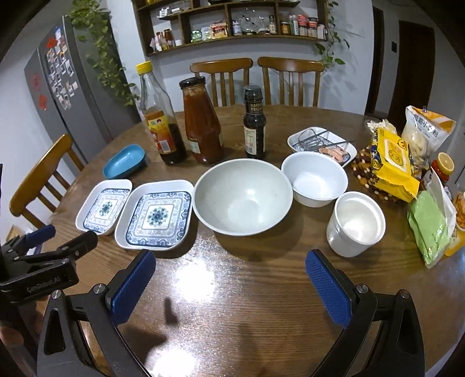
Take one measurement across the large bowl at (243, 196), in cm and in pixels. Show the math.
Actual size: about 14.1 cm
Edge pixels: (193, 200), (292, 194)
Size in pixels = sqrt((292 - 193)^2 + (200 - 194)^2) = 99 px
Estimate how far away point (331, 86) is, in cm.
106.2
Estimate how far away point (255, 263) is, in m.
0.239
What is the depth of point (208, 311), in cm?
20.0
